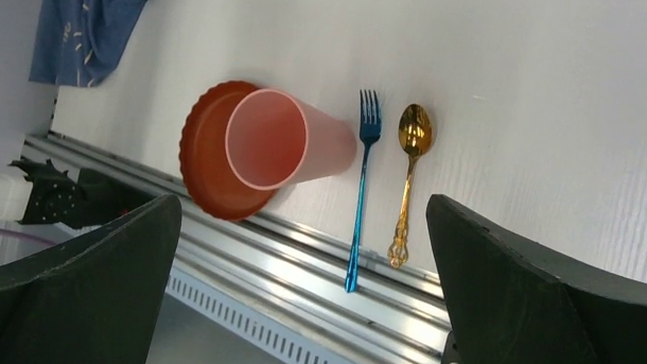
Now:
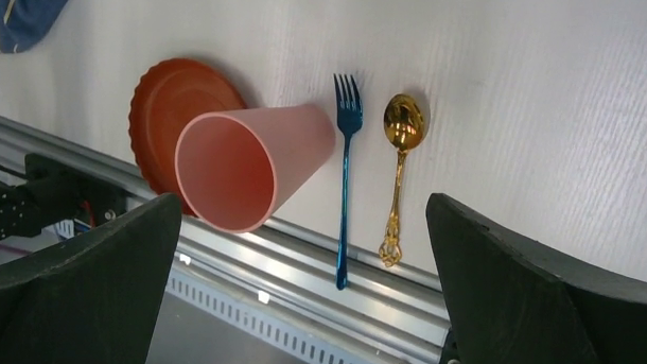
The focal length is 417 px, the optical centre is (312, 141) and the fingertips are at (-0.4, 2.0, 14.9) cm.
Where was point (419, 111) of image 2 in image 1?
[428, 119]
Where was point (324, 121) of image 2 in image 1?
[348, 132]
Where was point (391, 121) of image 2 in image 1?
[405, 126]
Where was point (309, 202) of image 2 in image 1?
[328, 207]
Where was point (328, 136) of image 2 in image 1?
[350, 145]
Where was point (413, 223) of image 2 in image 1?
[421, 225]
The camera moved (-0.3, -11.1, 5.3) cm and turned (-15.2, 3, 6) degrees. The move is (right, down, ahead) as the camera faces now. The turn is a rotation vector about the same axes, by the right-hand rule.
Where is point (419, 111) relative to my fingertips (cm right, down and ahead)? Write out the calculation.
Same point in image 1: (428, 119)
Lens distortion: small
Without the rotation = (428, 119) rotated by (15.2, -3, -6) degrees = (401, -7)
Parallax in y = -7 − 111 = -118 px
Pixels from centre = -7 − 141 = -148 px
Depth = (focal length × move down − pixels from centre × move ahead) / parallax = (417 × (-11.1) − (-148) × 5.3) / (-118) = (-4628.7 − (-784.4)) / (-118) = -3844.3 / (-118) = 32.6 cm
Right of the camera = (x − centre x) × depth / focal length = (419 − 312) × 32.6 / 417 = 8.4 cm
Down from the camera = (y − centre y) × depth / focal length = (111 − 141) × 32.6 / 417 = -2.3 cm
Offset = (right, down, depth) − fingertips = (8.4, -2.3, 32.6) − (-0.4, 2.0, 14.9) = (8.8, -4.3, 17.7) cm
Is that point where the fingertips would close? no
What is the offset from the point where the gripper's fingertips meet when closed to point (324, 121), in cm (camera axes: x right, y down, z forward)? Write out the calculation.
Same point in image 1: (348, 132)
Lens distortion: small
Without the rotation = (348, 132) rotated by (15.2, -3, -6) degrees = (320, 16)
Parallax in y = 16 − 121 = -105 px
Pixels from centre = 16 − 141 = -125 px
Depth = (focal length × move down − pixels from centre × move ahead) / parallax = (417 × (-11.1) − (-125) × 5.3) / (-105) = (-4628.7 − (-662.5)) / (-105) = -3966.2 / (-105) = 37.8 cm
Right of the camera = (x − centre x) × depth / focal length = (324 − 312) × 37.8 / 417 = 1.1 cm
Down from the camera = (y − centre y) × depth / focal length = (121 − 141) × 37.8 / 417 = -1.8 cm
Offset = (right, down, depth) − fingertips = (1.1, -1.8, 37.8) − (-0.4, 2.0, 14.9) = (1.5, -3.8, 22.9) cm
Is that point where the fingertips would close? no
